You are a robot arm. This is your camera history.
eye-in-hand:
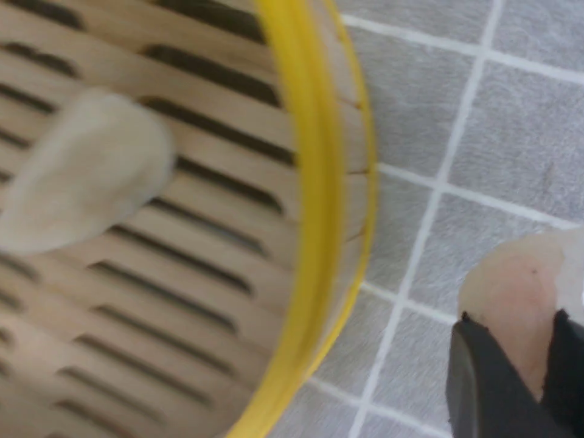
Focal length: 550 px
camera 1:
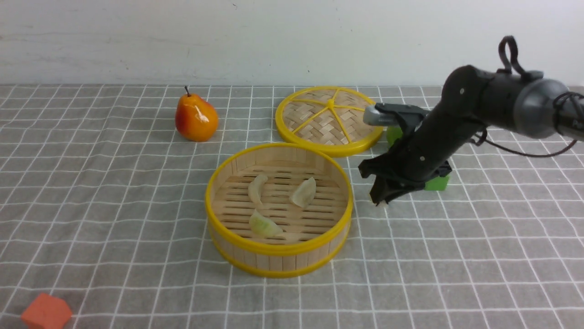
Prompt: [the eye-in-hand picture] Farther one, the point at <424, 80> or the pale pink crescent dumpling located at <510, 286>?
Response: point at <424, 80>

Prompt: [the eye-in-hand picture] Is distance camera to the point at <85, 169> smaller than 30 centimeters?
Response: Yes.

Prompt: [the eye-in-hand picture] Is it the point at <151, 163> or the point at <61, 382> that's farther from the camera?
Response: point at <61, 382>

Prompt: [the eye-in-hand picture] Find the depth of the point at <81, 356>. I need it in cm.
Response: 18.0

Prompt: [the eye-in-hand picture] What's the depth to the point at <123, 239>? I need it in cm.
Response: 17.0

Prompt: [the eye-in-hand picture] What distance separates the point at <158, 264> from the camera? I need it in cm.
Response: 16.8

